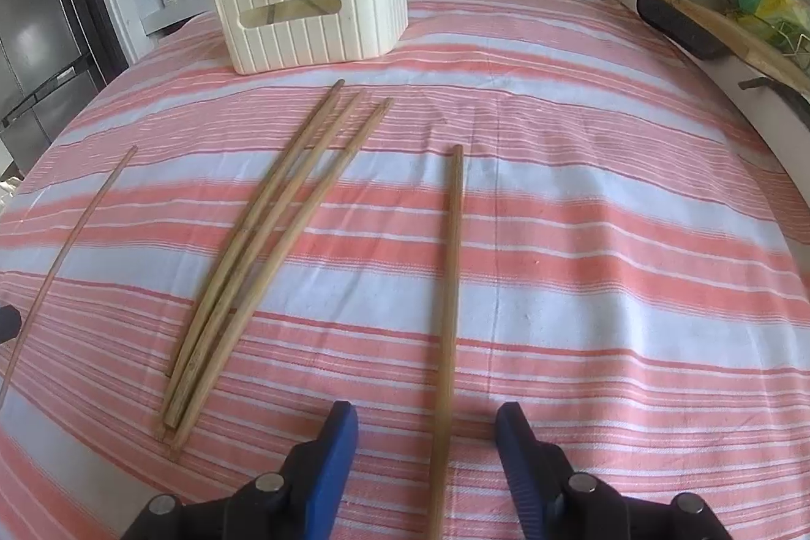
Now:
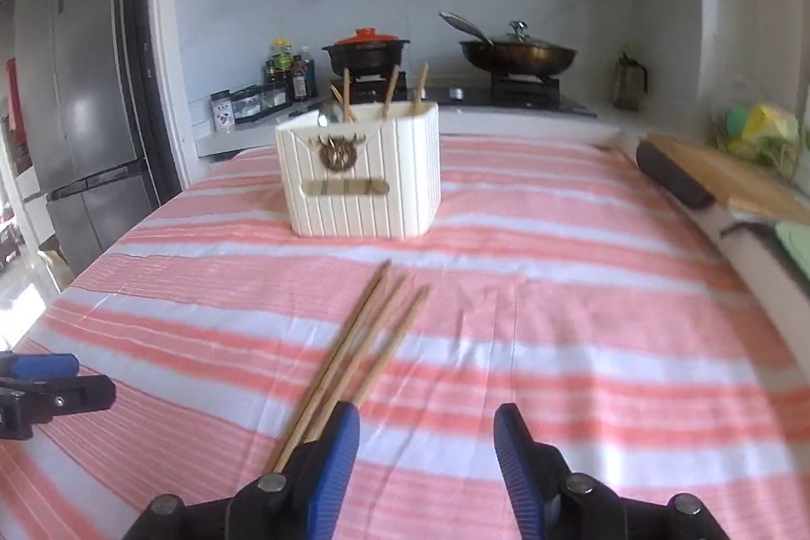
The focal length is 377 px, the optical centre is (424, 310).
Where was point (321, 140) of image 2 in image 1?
out of view
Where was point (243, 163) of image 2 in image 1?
[191, 27]
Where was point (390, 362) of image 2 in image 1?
[335, 185]
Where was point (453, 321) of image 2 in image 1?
[419, 135]
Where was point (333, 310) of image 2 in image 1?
[270, 138]
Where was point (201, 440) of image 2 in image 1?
[113, 319]
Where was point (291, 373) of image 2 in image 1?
[214, 216]
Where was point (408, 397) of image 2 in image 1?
[356, 229]
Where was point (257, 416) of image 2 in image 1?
[172, 275]
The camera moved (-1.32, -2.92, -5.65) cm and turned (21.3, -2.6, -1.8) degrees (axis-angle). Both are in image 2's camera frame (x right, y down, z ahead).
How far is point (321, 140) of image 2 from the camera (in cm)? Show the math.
Match in image 1: out of view, so can't triangulate
Depth ≈ 32.5 cm
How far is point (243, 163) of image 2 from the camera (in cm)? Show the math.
Match in image 1: (191, 27)
Lens distortion: too large to triangulate
Depth ≈ 68.9 cm
